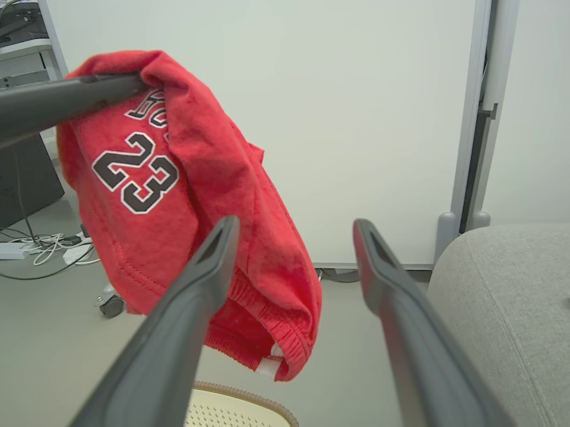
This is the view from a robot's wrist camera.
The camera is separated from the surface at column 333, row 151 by 69.8 cm.
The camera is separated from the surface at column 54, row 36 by 70.6 cm.
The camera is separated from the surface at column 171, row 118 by 13.3 cm.
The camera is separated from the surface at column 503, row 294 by 32.3 cm.
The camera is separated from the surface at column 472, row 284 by 36.7 cm.
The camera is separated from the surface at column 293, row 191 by 76.8 cm.
